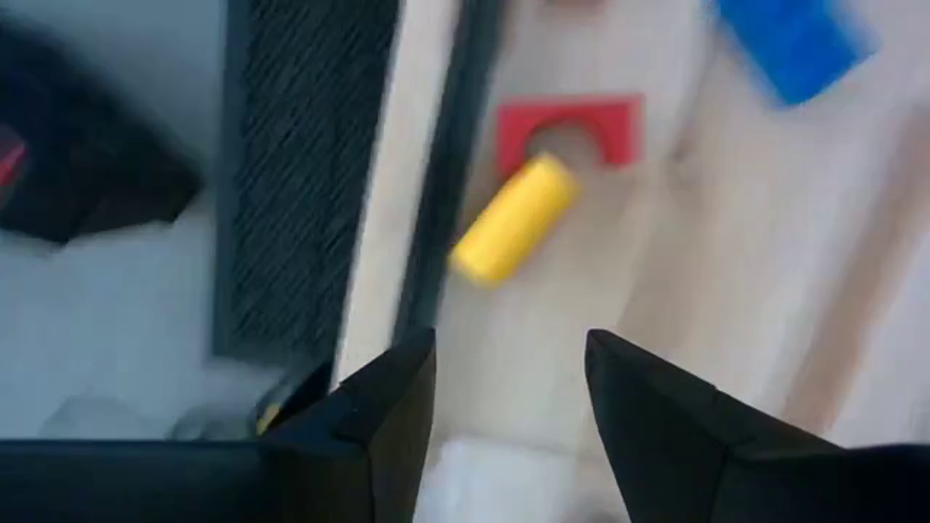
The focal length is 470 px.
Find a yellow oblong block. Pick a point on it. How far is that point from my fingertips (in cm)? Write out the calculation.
Where the fingertips would meet: at (512, 347), depth ≈ 11.0 cm
Yellow oblong block: at (538, 195), depth ≈ 21.4 cm
Ahead = object depth - fingertip depth = 21.4 - 11.0 = 10.4 cm
Right of the fingertips ≈ 2.1 cm
Down from the fingertips ≈ -5.1 cm
Total distance = sqrt(ahead^2 + right^2 + down^2) = sqrt(10.4^2 + 2.1^2 + (-5.1)^2) = 11.8 cm
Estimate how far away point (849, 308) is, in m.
0.254
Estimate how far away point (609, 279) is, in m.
0.250
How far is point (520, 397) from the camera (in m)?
0.262
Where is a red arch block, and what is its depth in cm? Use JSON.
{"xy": [605, 115], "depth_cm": 20.9}
